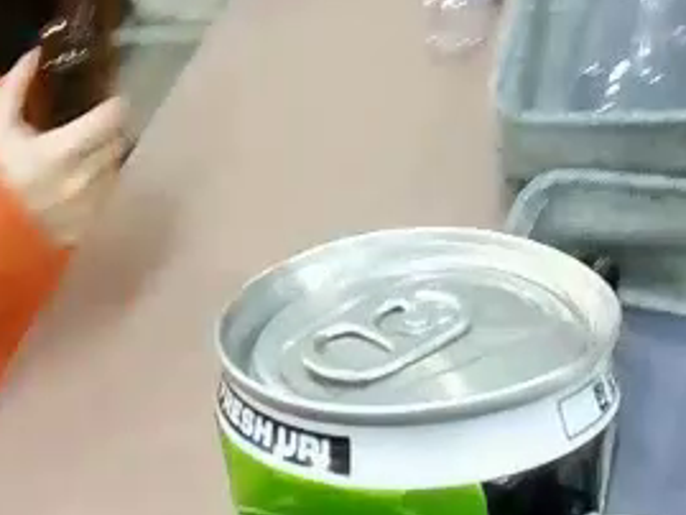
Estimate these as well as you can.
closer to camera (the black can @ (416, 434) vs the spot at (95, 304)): the black can @ (416, 434)
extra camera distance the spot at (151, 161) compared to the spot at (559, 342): 61.7 centimetres
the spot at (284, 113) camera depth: 71.8 centimetres
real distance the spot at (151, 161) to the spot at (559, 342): 64.8 centimetres
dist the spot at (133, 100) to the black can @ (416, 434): 227.9 centimetres
